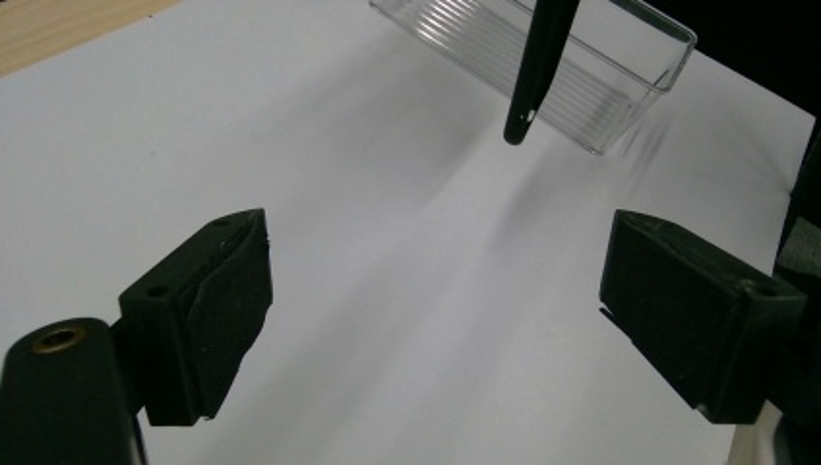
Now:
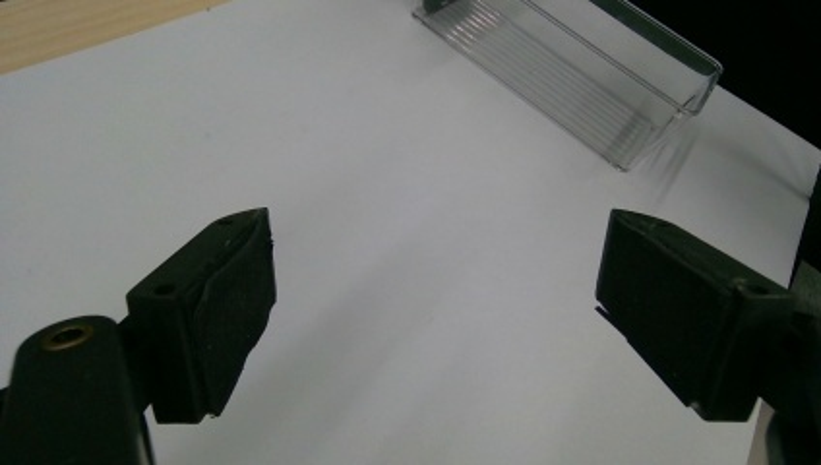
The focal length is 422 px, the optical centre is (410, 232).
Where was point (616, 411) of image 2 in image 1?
[593, 413]
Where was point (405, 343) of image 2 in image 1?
[367, 361]
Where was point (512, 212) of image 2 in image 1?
[479, 209]
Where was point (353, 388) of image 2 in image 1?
[313, 414]
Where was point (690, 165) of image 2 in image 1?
[669, 142]
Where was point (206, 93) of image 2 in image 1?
[146, 108]
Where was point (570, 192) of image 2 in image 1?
[541, 182]
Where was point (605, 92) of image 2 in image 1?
[577, 70]
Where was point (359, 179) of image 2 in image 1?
[314, 187]
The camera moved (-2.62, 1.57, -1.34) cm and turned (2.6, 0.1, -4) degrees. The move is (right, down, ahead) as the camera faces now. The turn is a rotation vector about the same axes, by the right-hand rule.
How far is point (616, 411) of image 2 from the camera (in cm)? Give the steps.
Match in image 1: (593, 413)
Lens distortion: small
With the camera's turn undone = (593, 413) rotated by (-2.6, -0.1, 4) degrees = (582, 449)
Shift in y = 449 - 411 = 38 px
Pixels from centre = 449 - 232 = 217 px
Depth = (focal length · move down - pixels from centre · move ahead) / shift = (422 · 1.57 - 217 · (-1.34)) / 38 = (662.54 - (-290.78)) / 38 = 953.32 / 38 = 25.1 cm
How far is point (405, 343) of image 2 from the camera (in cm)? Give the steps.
Match in image 1: (367, 361)
Lens distortion: small
With the camera's turn undone = (367, 361) rotated by (-2.6, -0.1, 4) degrees = (356, 379)
Shift in x = 356 - 405 = -49 px
Pixels from centre = 356 - 410 = -54 px
Depth = (focal length · move right - pixels from centre · move ahead) / shift = (422 · (-2.62) - (-54) · (-1.34)) / (-49) = (-1105.64 - 72.36) / (-49) = -1178 / (-49) = 24.0 cm
